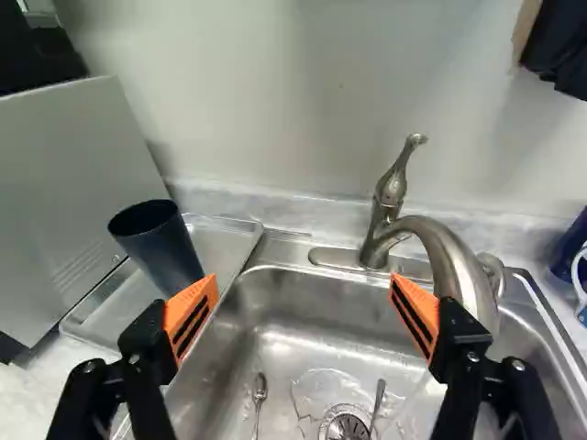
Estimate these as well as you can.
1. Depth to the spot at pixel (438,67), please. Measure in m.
0.316 meters.
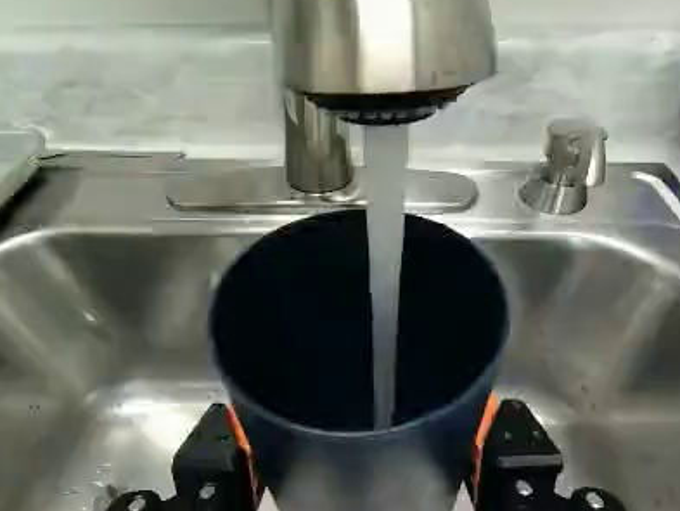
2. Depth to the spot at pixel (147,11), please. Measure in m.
0.382 meters.
